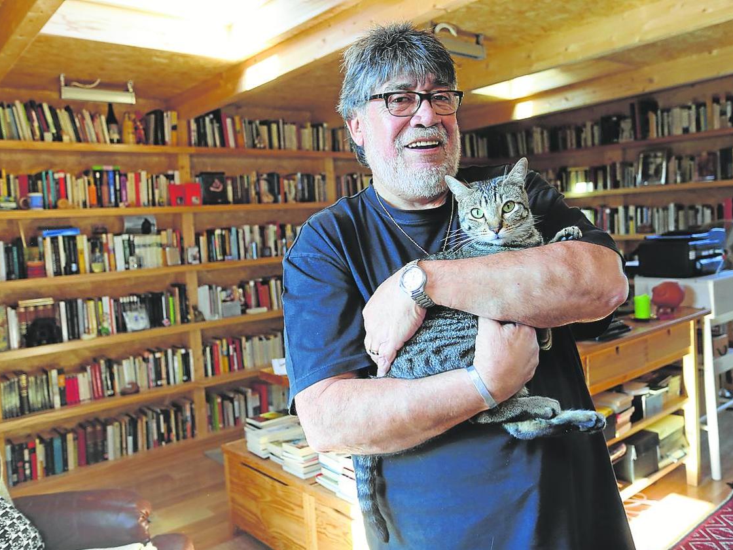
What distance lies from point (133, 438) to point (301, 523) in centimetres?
208

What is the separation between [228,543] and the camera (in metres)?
2.96

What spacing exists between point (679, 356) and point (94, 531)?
2.75 metres

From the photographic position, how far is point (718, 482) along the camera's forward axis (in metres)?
3.31

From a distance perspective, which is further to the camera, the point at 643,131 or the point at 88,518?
the point at 643,131

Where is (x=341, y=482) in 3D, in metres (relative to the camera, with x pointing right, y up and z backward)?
(-0.10, -0.79, -2.36)

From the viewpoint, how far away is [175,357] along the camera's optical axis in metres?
4.40

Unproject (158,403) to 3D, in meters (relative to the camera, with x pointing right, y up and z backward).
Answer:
(-1.52, -0.94, -4.51)

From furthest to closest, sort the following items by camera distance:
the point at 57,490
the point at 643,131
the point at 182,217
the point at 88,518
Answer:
the point at 643,131, the point at 182,217, the point at 57,490, the point at 88,518

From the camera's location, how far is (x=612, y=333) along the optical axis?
2647mm

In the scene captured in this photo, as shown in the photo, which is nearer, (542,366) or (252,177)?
(542,366)

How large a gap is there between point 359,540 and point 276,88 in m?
3.12

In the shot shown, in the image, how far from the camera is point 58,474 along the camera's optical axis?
12.7ft

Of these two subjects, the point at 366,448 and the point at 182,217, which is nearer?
the point at 366,448

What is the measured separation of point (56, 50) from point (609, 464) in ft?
10.8

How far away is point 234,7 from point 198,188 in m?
1.56

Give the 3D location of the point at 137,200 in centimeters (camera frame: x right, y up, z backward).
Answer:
(-157, 51, -423)

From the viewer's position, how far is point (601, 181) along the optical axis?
578cm

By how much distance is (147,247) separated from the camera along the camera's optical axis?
426 cm

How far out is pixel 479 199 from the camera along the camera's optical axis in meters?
1.03

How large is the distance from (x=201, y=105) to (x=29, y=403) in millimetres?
2196

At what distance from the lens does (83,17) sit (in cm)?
288

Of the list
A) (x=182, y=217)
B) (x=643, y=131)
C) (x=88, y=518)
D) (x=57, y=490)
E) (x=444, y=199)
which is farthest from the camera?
(x=643, y=131)
